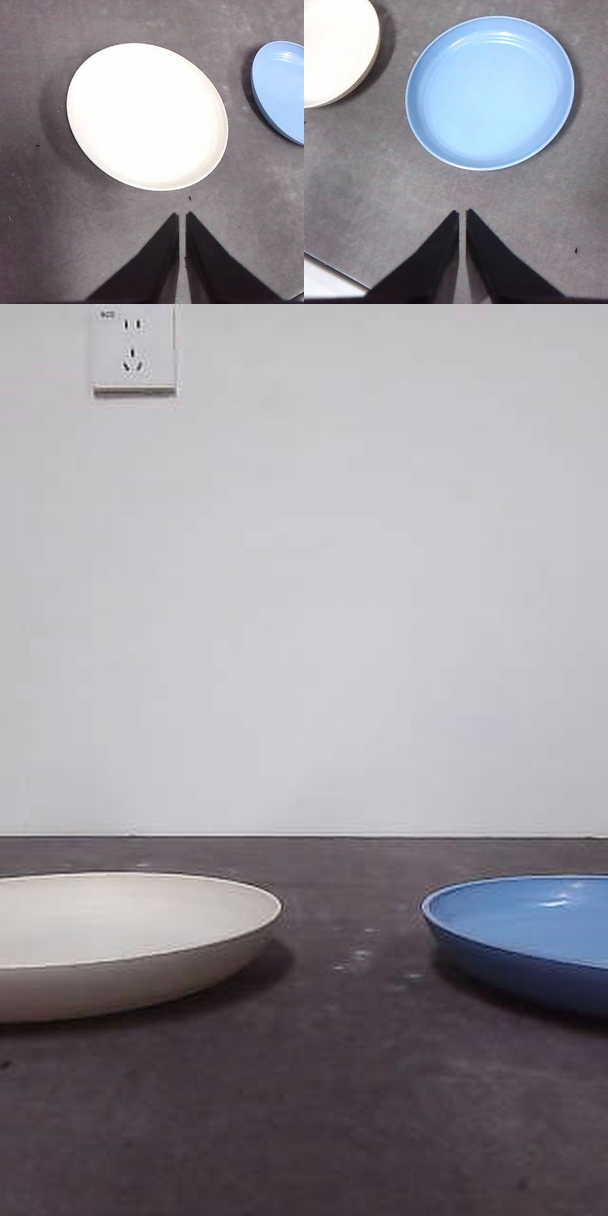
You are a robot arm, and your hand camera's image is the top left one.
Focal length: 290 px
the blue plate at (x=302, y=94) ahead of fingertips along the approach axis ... 397 mm
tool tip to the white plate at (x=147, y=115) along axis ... 260 mm
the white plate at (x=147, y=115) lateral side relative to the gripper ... Left
